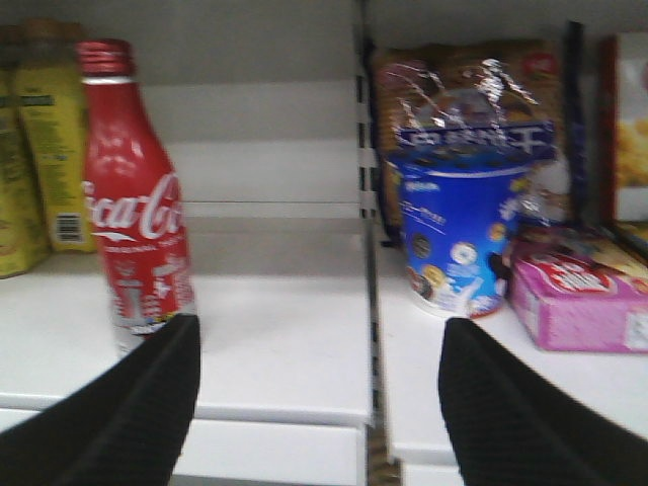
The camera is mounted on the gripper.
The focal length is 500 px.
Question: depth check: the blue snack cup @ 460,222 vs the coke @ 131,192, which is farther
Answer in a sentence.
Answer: Comparing the blue snack cup @ 460,222 with the coke @ 131,192, the object at greater depth is the blue snack cup.

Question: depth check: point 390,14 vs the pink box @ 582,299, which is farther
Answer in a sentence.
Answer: Comparing point 390,14 with the pink box @ 582,299, the object at greater depth is point 390,14.

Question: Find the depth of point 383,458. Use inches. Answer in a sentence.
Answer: The distance from the camera to point 383,458 is 9.9 inches.

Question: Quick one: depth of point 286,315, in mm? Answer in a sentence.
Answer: Seen from the camera, point 286,315 lies at a depth of 366 millimetres.

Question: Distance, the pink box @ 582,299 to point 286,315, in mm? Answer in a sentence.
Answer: A string stretched from the pink box @ 582,299 to point 286,315 would measure 195 millimetres.

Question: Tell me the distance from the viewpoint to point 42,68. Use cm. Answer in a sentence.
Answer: In this image, the depth of point 42,68 is roughly 45.2 centimetres.

